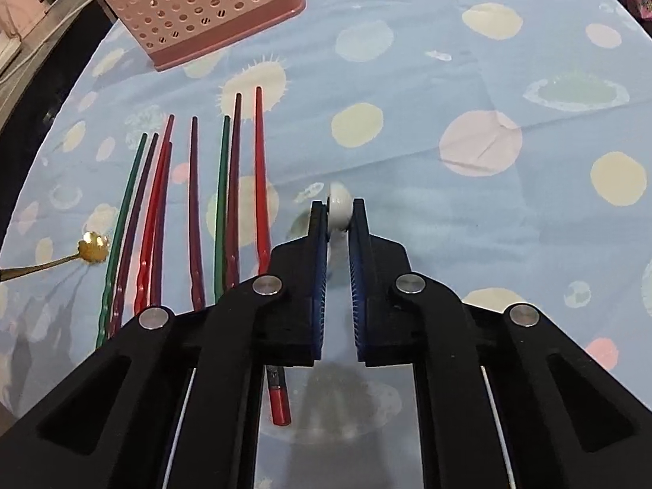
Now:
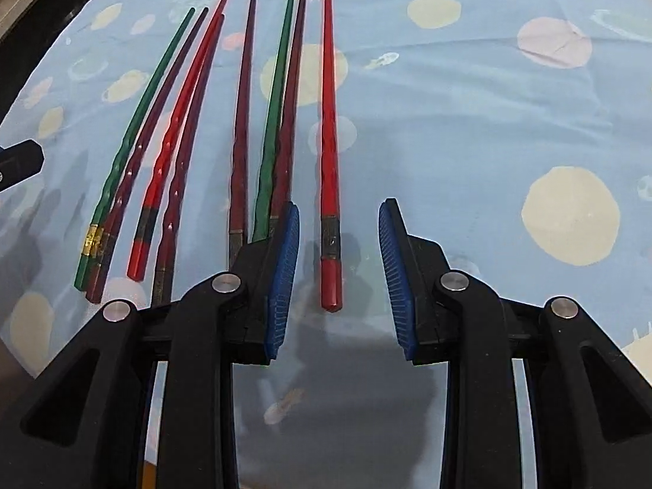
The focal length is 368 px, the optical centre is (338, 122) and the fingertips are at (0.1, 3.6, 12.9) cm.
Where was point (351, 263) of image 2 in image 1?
[294, 388]
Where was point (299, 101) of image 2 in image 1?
[240, 242]
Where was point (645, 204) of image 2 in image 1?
[573, 310]
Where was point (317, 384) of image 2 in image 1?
[284, 476]
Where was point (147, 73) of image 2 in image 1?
[115, 207]
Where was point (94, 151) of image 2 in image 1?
[85, 287]
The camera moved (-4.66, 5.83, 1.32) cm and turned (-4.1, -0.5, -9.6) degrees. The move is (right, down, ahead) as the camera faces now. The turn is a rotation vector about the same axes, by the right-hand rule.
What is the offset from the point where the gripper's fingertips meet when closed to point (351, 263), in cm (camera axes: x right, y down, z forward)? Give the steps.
Same point in image 1: (294, 388)
Lens distortion: too large to triangulate
Depth by eye ≈ 14.1 cm
Right of the camera ≈ 0.5 cm
Down from the camera ≈ 5.7 cm
From the fingertips = (right, down, depth) - fingertips = (0.5, 5.7, 14.1) - (0.1, 3.6, 12.9) = (0.4, 2.1, 1.2) cm
Between the fingers? no
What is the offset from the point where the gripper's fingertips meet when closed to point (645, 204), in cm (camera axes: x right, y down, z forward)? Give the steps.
Same point in image 1: (573, 310)
Lens distortion: too large to triangulate
Depth by eye ≈ 12.1 cm
Right of the camera ≈ 14.0 cm
Down from the camera ≈ 3.7 cm
From the fingertips = (right, down, depth) - fingertips = (14.0, 3.7, 12.1) - (0.1, 3.6, 12.9) = (13.9, 0.1, -0.8) cm
Between the fingers? no
